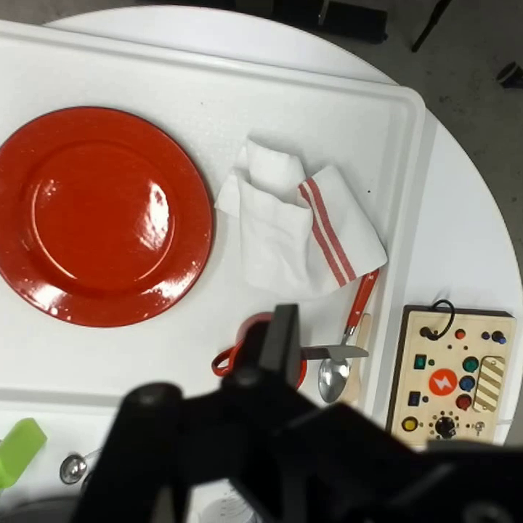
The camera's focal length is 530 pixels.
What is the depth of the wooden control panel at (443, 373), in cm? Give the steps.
Real size ≈ 15.0 cm
Opposite edges: (396, 366), (504, 384)
Size in the image = √((504 − 396)² + (384 − 366)²) = 109 px
Depth = focal length × real size / size in the image = 530 × 15.0 / 109 = 72.9 cm
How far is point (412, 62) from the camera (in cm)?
129.3
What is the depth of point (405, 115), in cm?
63.7
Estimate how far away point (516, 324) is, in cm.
70.9
